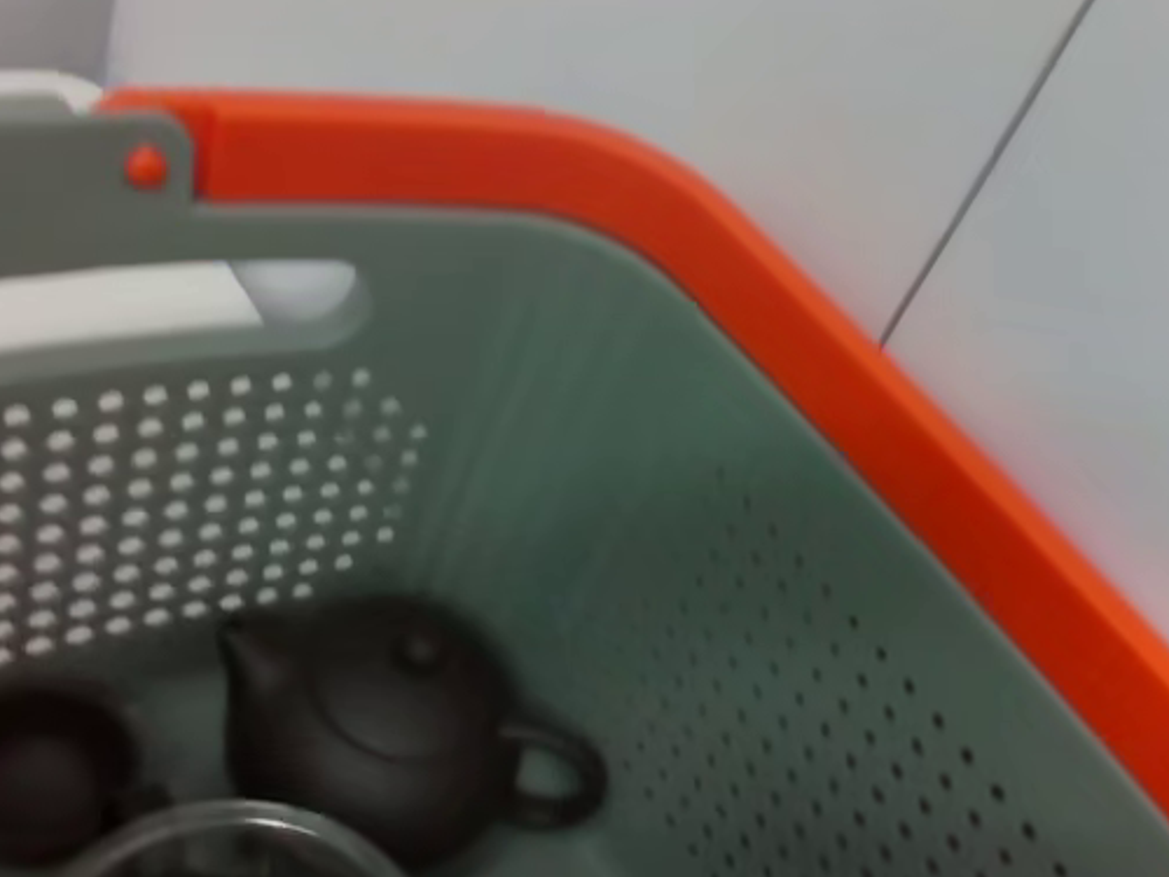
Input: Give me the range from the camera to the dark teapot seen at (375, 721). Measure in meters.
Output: Close to 0.370 meters.
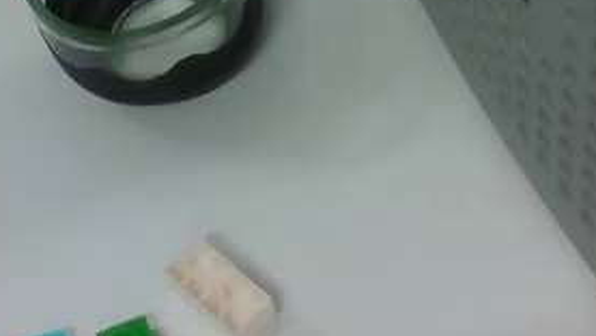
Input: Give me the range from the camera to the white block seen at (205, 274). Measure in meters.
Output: Close to 0.386 meters.
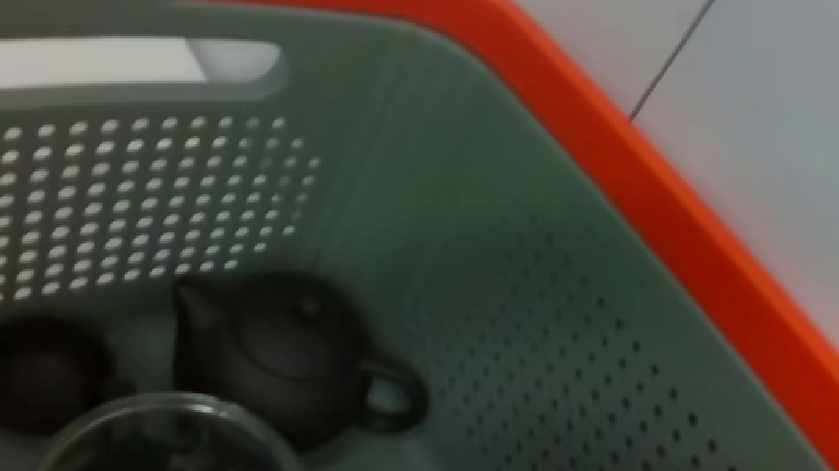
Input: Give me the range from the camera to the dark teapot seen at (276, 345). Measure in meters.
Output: Close to 0.366 meters.
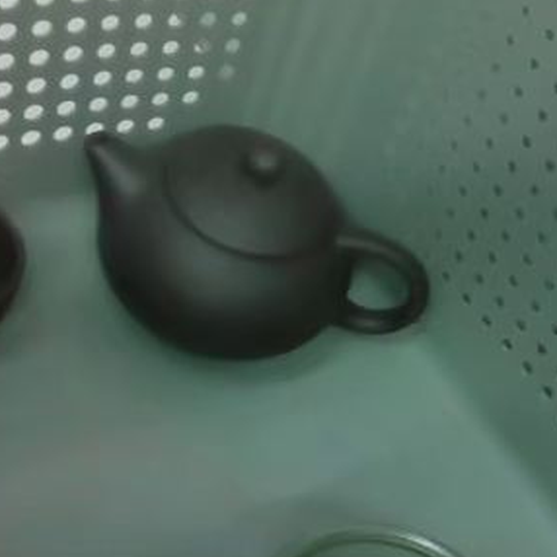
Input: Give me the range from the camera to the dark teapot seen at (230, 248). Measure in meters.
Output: Close to 0.345 meters.
